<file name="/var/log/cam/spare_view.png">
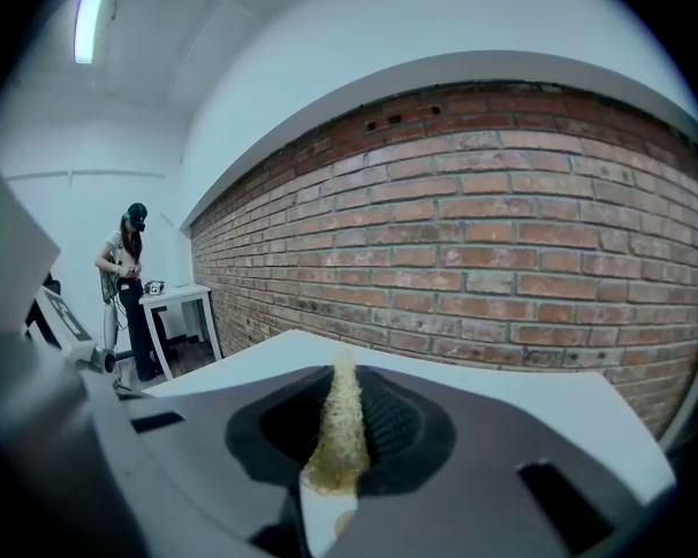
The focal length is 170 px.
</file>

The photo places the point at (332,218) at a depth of 538 mm.
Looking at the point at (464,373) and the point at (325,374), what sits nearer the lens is the point at (325,374).
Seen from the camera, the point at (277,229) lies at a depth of 689 mm.
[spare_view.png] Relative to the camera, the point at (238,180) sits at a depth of 816 mm.
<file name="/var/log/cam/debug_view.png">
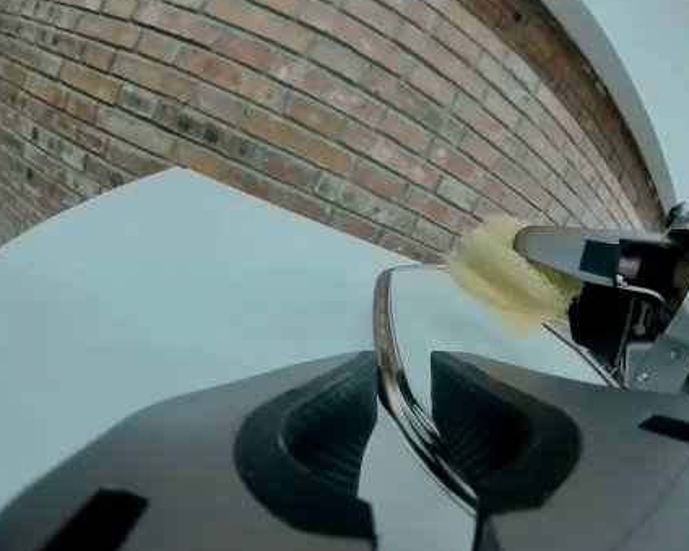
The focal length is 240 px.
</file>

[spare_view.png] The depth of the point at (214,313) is 1306 mm.
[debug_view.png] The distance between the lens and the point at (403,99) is 397 mm.
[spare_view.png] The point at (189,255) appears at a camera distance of 1611 mm.
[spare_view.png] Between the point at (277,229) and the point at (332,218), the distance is 292 mm.
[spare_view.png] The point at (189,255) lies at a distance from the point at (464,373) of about 2526 mm.
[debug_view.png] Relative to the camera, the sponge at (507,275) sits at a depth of 155 mm.
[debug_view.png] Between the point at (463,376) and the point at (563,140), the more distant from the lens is the point at (563,140).
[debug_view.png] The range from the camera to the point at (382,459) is 136 mm.
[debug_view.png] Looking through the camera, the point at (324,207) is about 507 mm away.
